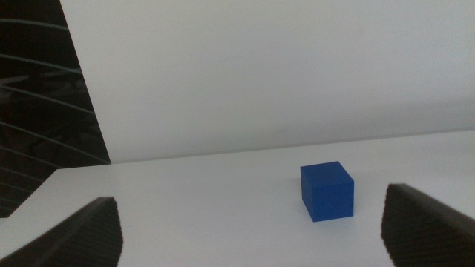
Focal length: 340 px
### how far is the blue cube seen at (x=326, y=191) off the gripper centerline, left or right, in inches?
3.9 inches to the right

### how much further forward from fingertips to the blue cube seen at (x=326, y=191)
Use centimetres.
23.6 centimetres

